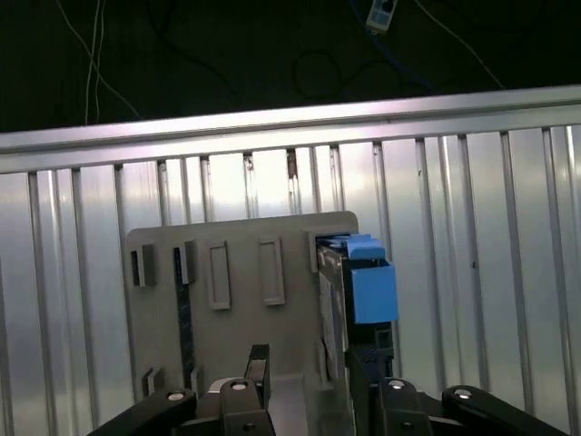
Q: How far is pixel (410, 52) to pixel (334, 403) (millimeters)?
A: 1144 mm
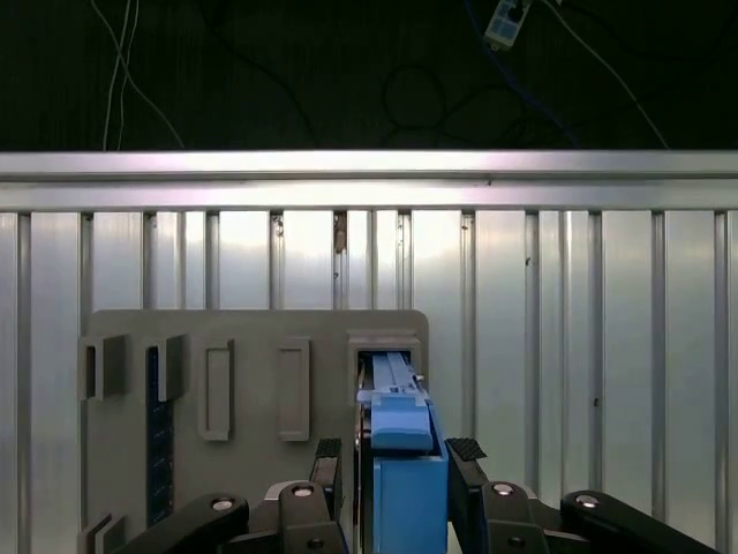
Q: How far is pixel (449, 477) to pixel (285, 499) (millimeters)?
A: 53 mm
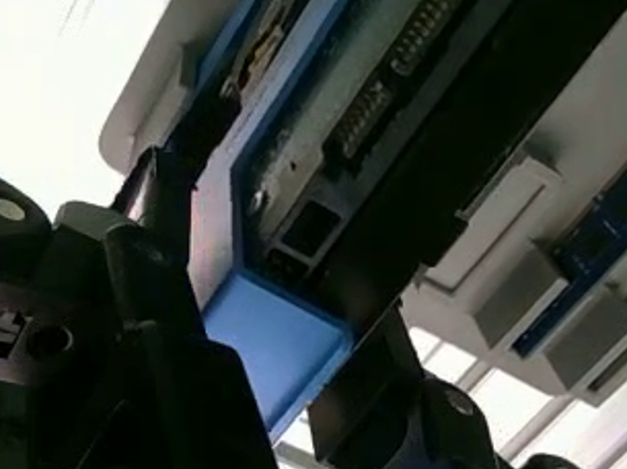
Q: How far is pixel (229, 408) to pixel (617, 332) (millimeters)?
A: 240 mm
